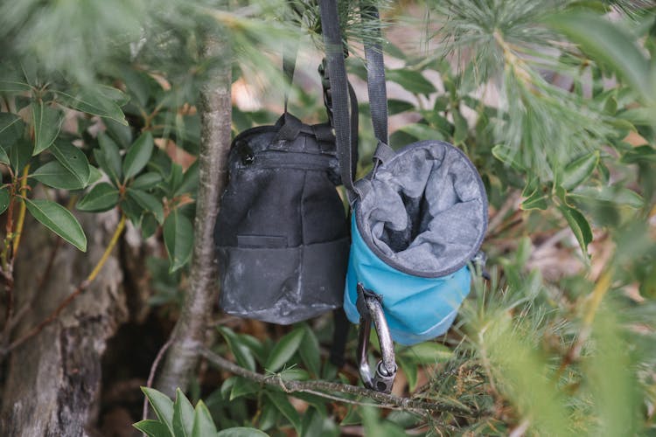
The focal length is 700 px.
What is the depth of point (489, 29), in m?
0.502
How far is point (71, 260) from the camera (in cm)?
84.6
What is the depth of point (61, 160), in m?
0.581
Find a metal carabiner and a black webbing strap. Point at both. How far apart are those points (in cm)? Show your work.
Metal carabiner: pixel (384, 338), depth ≈ 54.7 cm
Black webbing strap: pixel (376, 76), depth ≈ 59.9 cm
Difference in the image plane ≈ 21.6 cm
Depth difference = 59.9 - 54.7 = 5.2 cm
Distance = sqrt(difference in the image plane^2 + depth difference^2) = sqrt(21.6^2 + 5.2^2) = 22.2 cm
